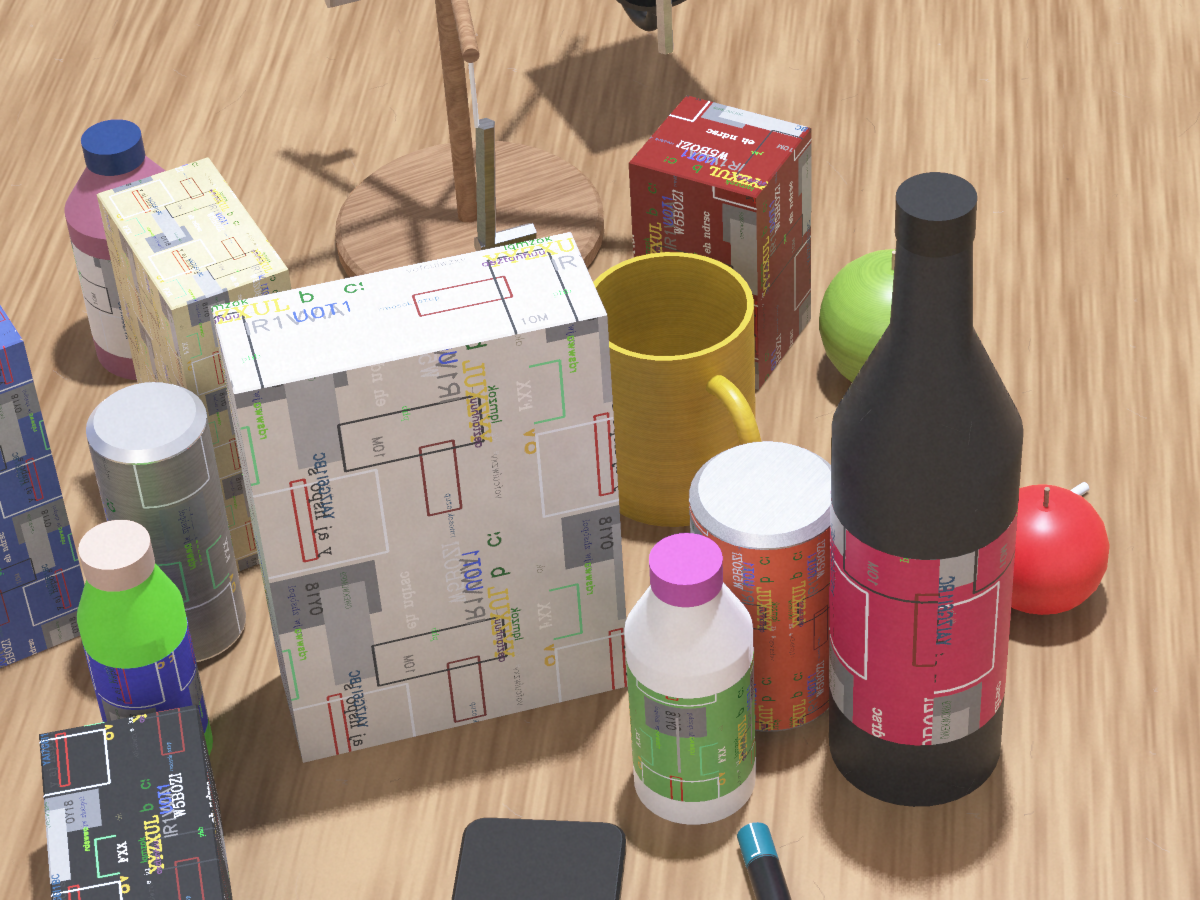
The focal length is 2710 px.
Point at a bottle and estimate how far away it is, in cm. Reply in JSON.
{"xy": [135, 628], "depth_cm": 114.6}
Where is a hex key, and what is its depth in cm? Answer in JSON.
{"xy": [488, 196], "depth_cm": 128.6}
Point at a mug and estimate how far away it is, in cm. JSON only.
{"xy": [679, 390], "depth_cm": 125.5}
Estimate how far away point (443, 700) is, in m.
1.210
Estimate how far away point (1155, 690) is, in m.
1.219
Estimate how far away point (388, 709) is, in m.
1.204
